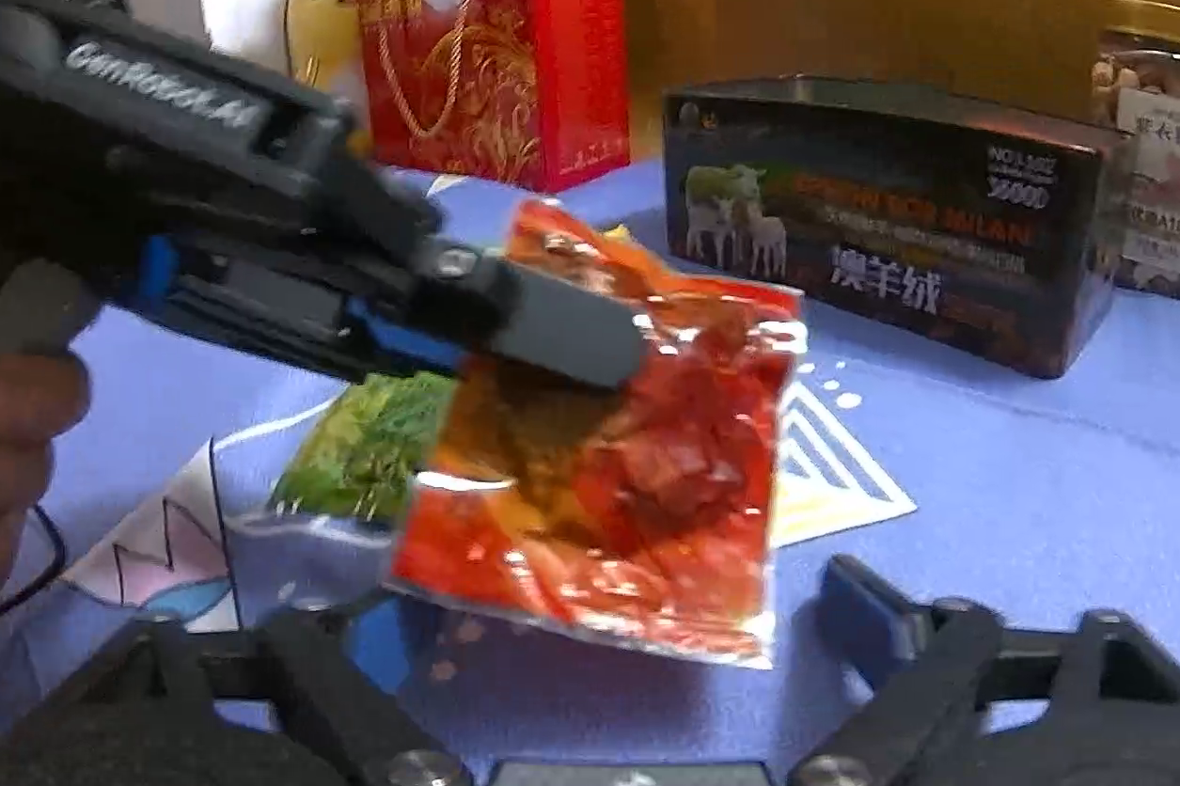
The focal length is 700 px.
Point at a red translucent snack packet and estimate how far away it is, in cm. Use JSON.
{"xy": [618, 518], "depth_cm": 12.3}
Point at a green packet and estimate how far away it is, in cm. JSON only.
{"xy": [356, 463], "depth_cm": 20.4}
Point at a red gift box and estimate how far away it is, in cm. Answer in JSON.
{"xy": [508, 85], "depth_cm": 44.8}
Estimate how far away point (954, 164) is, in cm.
22.0
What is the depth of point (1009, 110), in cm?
28.9
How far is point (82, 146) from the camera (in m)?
0.080
